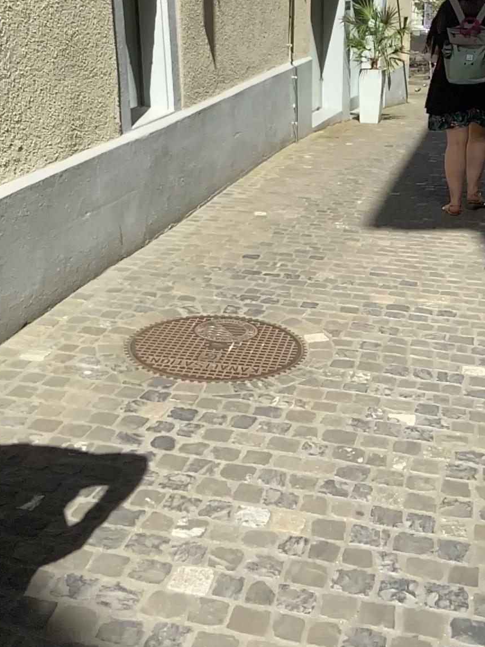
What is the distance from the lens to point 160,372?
327cm

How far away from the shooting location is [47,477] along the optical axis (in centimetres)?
257

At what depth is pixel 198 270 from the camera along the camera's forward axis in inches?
177

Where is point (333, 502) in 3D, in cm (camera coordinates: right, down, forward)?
(25, 49, 250)

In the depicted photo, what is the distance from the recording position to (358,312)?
3.96 metres

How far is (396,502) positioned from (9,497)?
1.05 m

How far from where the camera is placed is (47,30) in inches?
149

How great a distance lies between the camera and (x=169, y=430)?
2.86m

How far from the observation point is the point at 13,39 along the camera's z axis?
3.53 m

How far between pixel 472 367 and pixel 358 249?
1.61m

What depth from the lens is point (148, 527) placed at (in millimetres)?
2359

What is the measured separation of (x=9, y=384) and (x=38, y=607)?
1.21 meters

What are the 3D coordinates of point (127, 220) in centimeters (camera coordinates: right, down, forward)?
(-62, -55, 478)

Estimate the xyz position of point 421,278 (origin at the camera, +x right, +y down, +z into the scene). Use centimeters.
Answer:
(89, -22, 444)

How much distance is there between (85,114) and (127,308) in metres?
1.02

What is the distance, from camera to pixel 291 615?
207cm
